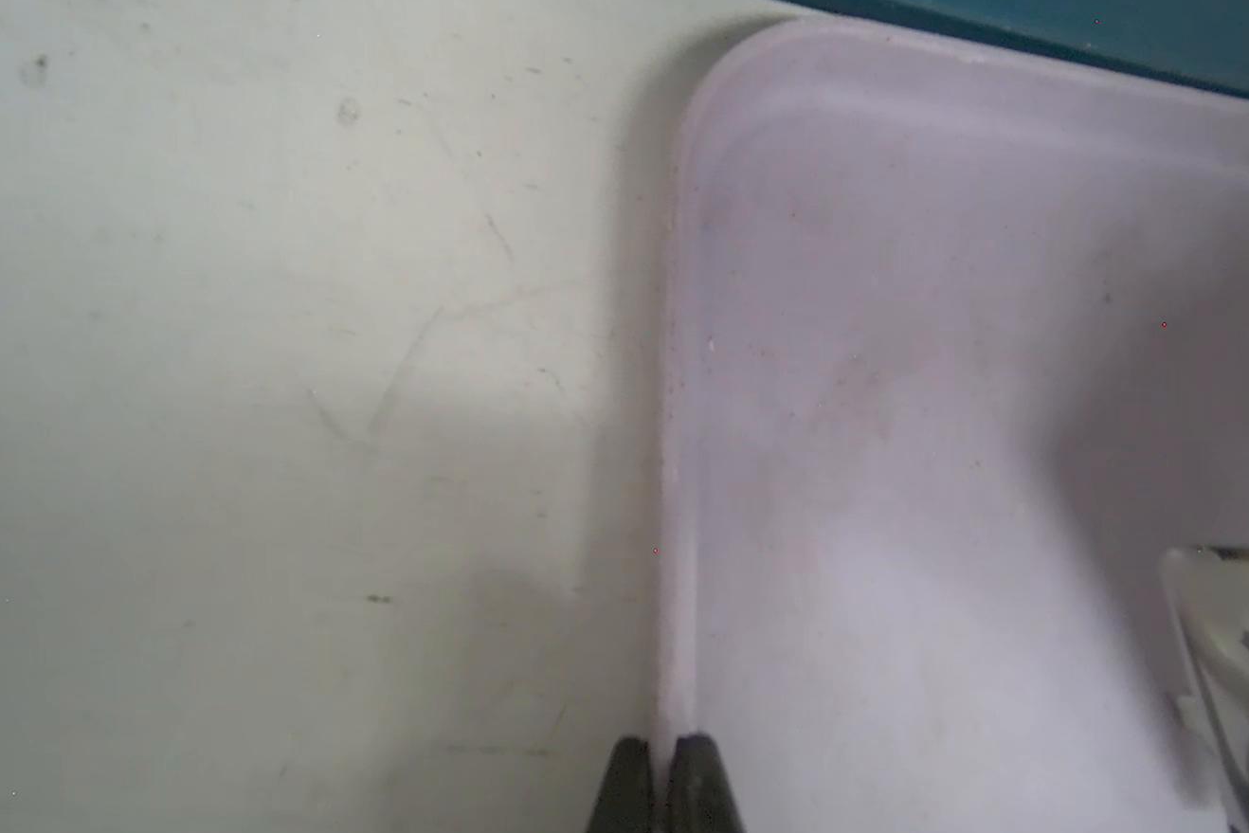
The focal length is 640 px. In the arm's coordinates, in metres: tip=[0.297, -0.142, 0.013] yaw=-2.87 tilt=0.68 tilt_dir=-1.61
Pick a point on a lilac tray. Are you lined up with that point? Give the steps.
Lilac tray: at (889, 437)
Where the gripper would land if lowered straight down: (652, 758)
Offset right in the picture ~ 0.040 m
Offset up in the picture ~ 0.046 m
Picture right, in the arm's axes = (cos(yaw), sin(yaw)) = (cos(-2.87), sin(-2.87)) = (-0.963, -0.268)
Picture up, in the arm's axes = (-sin(yaw), cos(yaw)) = (0.268, -0.963)
Move = offset right * picture right + offset up * picture up = 0.040 * (-0.963, -0.268) + 0.046 * (0.268, -0.963) = (-0.026, -0.055) m
Goal = tip + move = (0.297, -0.142) + (-0.026, -0.055) = (0.271, -0.197) m
Length of the move = sqrt((-0.026)**2 + (-0.055)**2) = 0.061 m
Lined up (within 0.02 m)? 0.061 >= 0.02, so no
